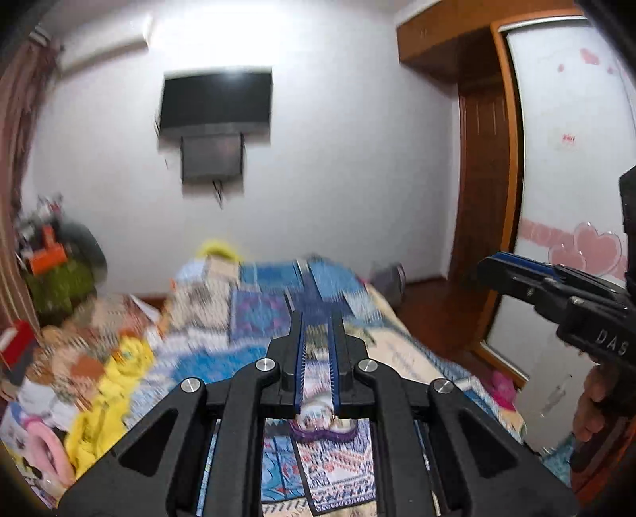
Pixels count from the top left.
**Question:** Give me the range from the camera to the tray at x=322, y=430. (in m) Reply in plain English.
**Answer:** 0.29 m from the camera.

**Question:** does the wooden door at x=485, y=191 sit further than 3 m away from the lens
**Answer:** No.

**Question:** Say which is more distant from the camera: the spot at x=351, y=403 or the spot at x=303, y=97. Reply in plain English.
**Answer:** Looks like the spot at x=303, y=97.

**Question:** How far from the camera would you say the spot at x=128, y=238 is (m)? Reply in plain English.
**Answer:** Close to 1.31 m.

**Question:** How far does the spot at x=292, y=146 lie from the point of view of this shot (m)? Reply in plain English.
**Answer:** It's roughly 1.52 m from the lens.

**Question:** What's the distance from my viewpoint to the spot at x=180, y=259 (m)? Reply in plain English.
**Answer:** The spot at x=180, y=259 sits about 1.49 m away.

